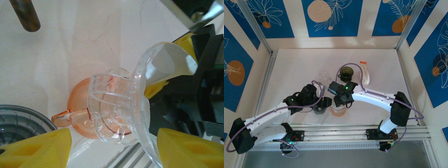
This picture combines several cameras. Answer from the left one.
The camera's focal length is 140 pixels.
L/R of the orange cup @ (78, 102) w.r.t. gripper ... left
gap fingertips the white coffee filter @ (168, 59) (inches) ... 3.5
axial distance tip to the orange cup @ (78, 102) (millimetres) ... 127
